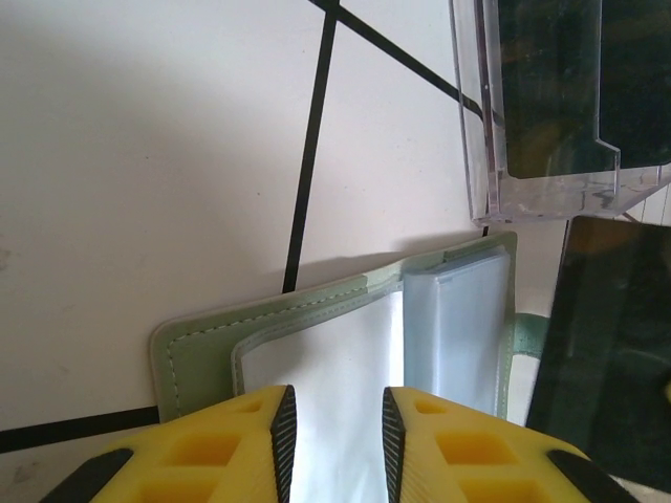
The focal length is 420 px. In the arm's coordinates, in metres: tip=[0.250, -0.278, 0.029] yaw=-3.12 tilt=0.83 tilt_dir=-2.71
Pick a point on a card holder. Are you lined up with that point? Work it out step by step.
Card holder: at (345, 346)
Going straight down, the gripper lands at: (293, 381)
Gap right in the picture ≈ 0.018 m
Gap up in the picture ≈ 0.004 m
Picture right, in the arm's axes = (cos(yaw), sin(yaw)) = (cos(-3.12), sin(-3.12)) = (-1.000, -0.022)
Picture up, in the arm's axes = (-sin(yaw), cos(yaw)) = (0.022, -1.000)
Move = gap right · picture right + gap up · picture up = 0.018 · (-1.000, -0.022) + 0.004 · (0.022, -1.000) = (-0.018, -0.004) m
New position = tip + move = (0.250, -0.278) + (-0.018, -0.004) = (0.232, -0.282) m
Distance to move = √((-0.018)² + (-0.004)²) = 0.018 m
Lined up (within 0.02 m)? 0.018 < 0.02, so yes
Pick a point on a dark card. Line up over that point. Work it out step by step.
Dark card: at (602, 334)
Going straight down, the gripper lands at: (293, 381)
Gap right in the picture ≈ 0.089 m
Gap up in the picture ≈ 0.001 m
Picture right, in the arm's axes = (cos(yaw), sin(yaw)) = (cos(-3.12), sin(-3.12)) = (-1.000, -0.022)
Picture up, in the arm's axes = (-sin(yaw), cos(yaw)) = (0.022, -1.000)
Move = gap right · picture right + gap up · picture up = 0.089 · (-1.000, -0.022) + 0.001 · (0.022, -1.000) = (-0.089, -0.003) m
New position = tip + move = (0.250, -0.278) + (-0.089, -0.003) = (0.161, -0.281) m
Distance to move = √((-0.089)² + (-0.003)²) = 0.089 m
Lined up before the move (within 0.02 m)? 0.089 ≥ 0.02, so no
